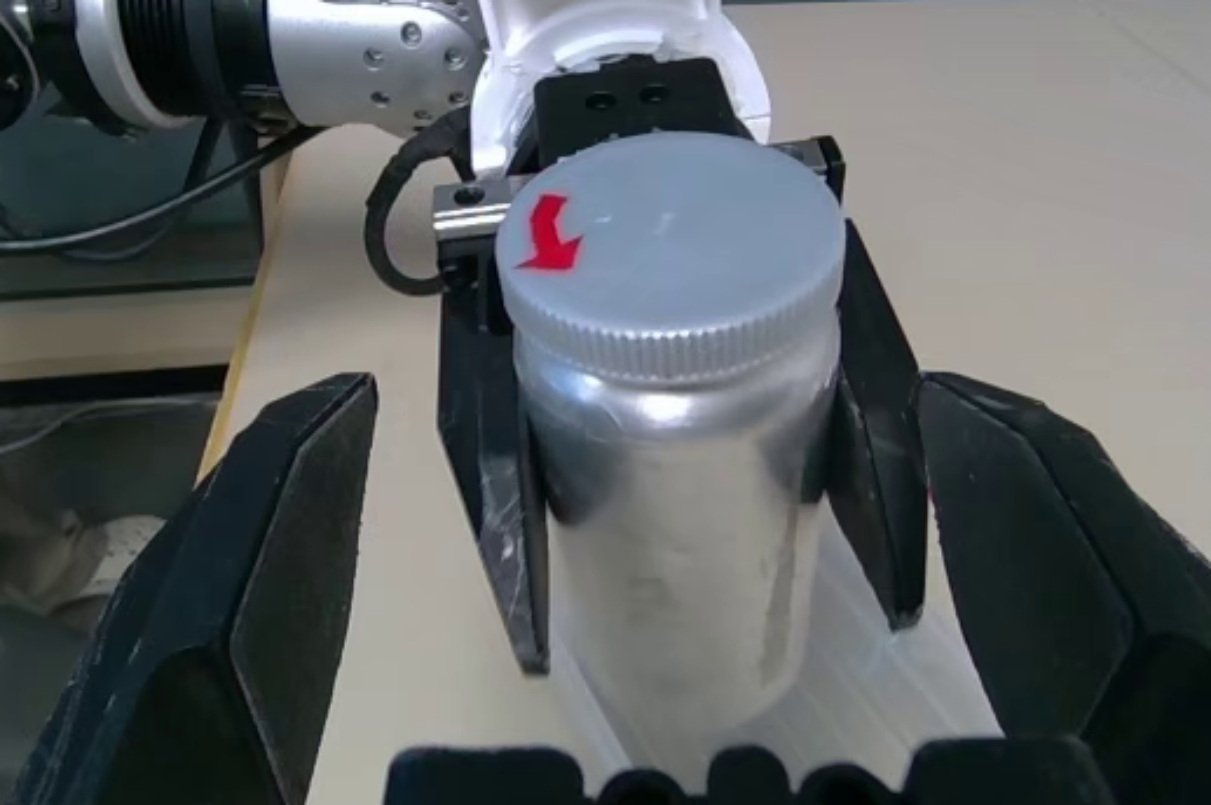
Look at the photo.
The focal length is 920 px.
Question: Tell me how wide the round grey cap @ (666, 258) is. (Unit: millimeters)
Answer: A gripper closing on the round grey cap @ (666, 258) needs an opening of about 46 millimeters.

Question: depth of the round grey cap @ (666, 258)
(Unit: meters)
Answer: The depth of the round grey cap @ (666, 258) is 0.123 meters.

